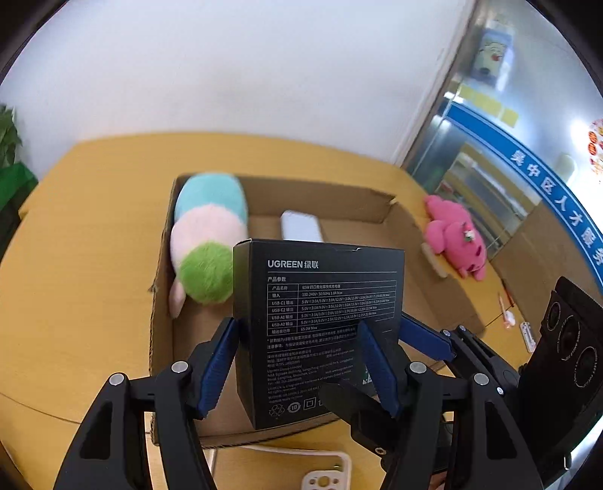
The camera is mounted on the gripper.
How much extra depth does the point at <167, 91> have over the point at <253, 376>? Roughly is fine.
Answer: 39 centimeters
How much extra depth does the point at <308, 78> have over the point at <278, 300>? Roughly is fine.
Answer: 50 centimeters
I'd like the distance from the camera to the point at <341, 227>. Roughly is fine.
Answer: 46 centimeters
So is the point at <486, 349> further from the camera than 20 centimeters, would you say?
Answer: nope
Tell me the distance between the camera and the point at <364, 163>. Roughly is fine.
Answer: 83 centimeters
